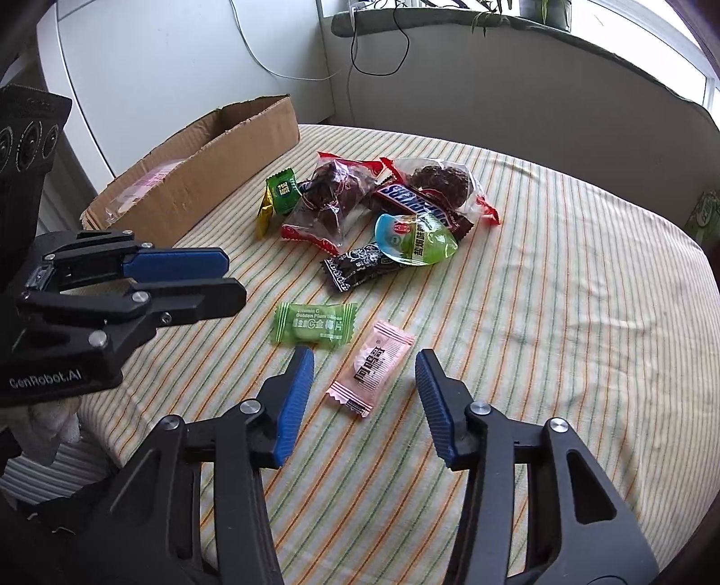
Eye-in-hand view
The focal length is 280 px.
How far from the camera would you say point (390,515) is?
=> Point (390,515) sits about 8.9 cm away.
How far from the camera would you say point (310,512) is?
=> Point (310,512) sits about 9.2 cm away.
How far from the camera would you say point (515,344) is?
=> Point (515,344) sits about 13.2 cm away.
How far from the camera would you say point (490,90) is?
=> Point (490,90) sits about 46.0 cm away.
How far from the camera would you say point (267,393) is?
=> Point (267,393) sits about 8.4 cm away.
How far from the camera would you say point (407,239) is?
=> Point (407,239) sits about 16.0 cm away.
